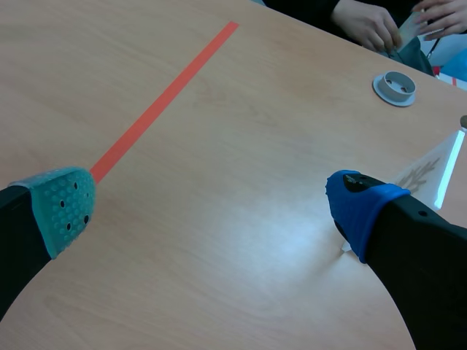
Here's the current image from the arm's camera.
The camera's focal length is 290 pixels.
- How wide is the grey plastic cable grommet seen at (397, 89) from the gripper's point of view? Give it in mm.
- 72 mm
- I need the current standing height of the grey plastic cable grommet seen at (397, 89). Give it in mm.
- 21 mm
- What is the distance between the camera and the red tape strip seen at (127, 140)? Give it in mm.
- 383 mm
